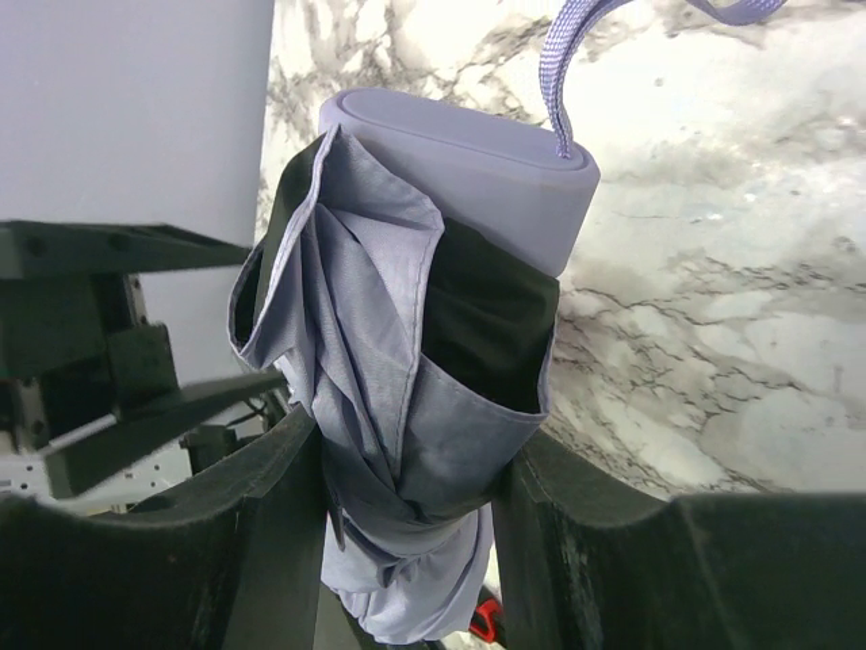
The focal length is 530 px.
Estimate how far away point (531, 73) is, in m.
0.32
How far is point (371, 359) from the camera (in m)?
0.10
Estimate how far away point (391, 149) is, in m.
0.10
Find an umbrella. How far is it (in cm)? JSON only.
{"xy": [407, 331], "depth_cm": 9.4}
